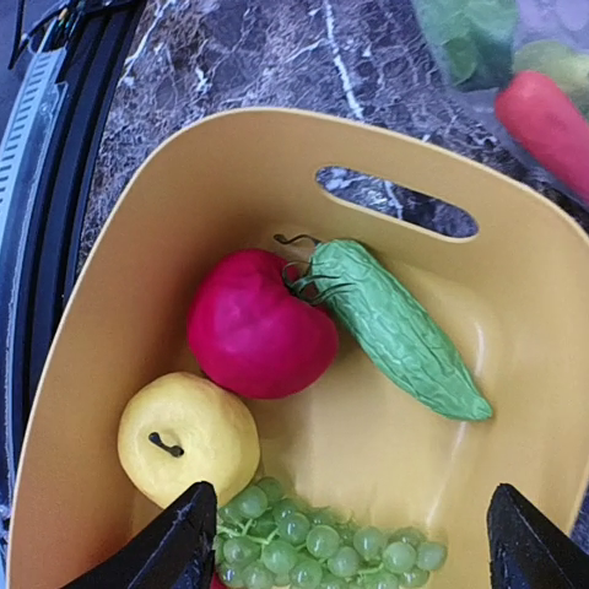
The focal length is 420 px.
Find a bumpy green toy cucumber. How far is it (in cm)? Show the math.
Location: (392, 325)
Edge pixels: (318, 242), (471, 419)
Size in pixels = √((471 − 318)² + (419 − 242)²) = 234 px
Physical size ≈ 13.0 cm
Distance = focal length × physical size ÷ size in pixels = 420 × 13.0 ÷ 234 = 23.3 cm
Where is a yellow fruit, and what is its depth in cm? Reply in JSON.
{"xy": [187, 432], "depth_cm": 18.0}
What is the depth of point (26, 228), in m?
0.27
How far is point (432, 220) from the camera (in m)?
0.28
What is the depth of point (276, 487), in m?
0.23
